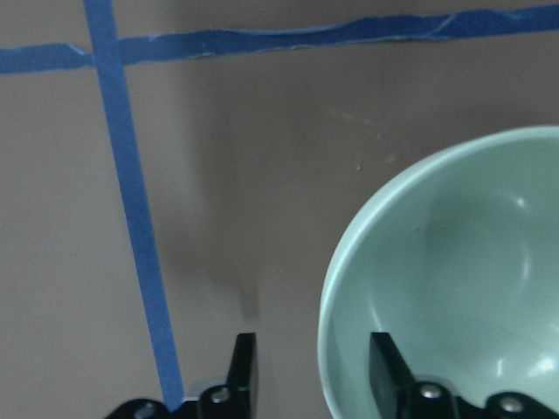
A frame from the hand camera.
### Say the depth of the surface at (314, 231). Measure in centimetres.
Approx. 17.6 centimetres.

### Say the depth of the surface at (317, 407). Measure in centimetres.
Approx. 19.6 centimetres.

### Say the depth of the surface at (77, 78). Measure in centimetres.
Approx. 15.5 centimetres.

